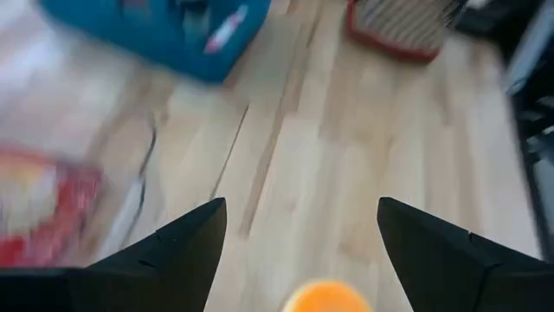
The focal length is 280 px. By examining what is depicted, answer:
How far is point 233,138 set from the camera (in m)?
0.310

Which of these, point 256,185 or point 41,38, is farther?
point 41,38

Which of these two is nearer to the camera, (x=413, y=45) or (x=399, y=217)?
(x=399, y=217)

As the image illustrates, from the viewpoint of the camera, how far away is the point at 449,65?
0.435 meters

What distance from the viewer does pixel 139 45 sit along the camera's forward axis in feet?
1.010

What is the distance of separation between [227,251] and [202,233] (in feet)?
0.616

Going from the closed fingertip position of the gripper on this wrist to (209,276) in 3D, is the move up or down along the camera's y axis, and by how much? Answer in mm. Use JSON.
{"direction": "down", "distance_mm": 18}

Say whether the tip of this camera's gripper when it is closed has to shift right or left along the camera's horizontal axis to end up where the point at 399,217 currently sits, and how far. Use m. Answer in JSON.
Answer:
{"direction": "right", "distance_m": 0.029}

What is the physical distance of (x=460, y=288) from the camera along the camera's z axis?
65 millimetres

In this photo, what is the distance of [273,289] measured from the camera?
0.246 metres

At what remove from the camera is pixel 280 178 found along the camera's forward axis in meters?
0.297

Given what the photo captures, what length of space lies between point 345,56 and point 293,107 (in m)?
0.129

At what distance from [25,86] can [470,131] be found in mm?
538

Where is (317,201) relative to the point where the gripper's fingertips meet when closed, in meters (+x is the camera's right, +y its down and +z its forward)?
(0.029, 0.026, 0.183)

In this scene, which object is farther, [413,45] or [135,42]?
[413,45]

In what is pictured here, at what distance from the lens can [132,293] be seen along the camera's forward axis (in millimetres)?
49

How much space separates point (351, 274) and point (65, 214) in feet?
0.830

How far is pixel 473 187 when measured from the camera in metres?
0.335

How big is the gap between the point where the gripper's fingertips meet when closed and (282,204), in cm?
17.7

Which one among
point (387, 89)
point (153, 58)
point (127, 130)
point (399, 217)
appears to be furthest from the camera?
point (387, 89)

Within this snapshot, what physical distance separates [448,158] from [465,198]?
53 mm

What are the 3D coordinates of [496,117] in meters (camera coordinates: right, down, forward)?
(0.313, -0.059, 0.400)

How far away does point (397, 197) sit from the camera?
311 mm

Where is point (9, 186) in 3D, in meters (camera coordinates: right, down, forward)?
(-0.217, 0.023, 0.224)

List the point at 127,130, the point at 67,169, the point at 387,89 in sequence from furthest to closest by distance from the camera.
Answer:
the point at 387,89 > the point at 127,130 > the point at 67,169

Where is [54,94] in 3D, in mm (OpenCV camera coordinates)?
(-242, -69, 297)

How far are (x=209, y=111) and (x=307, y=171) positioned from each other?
131mm
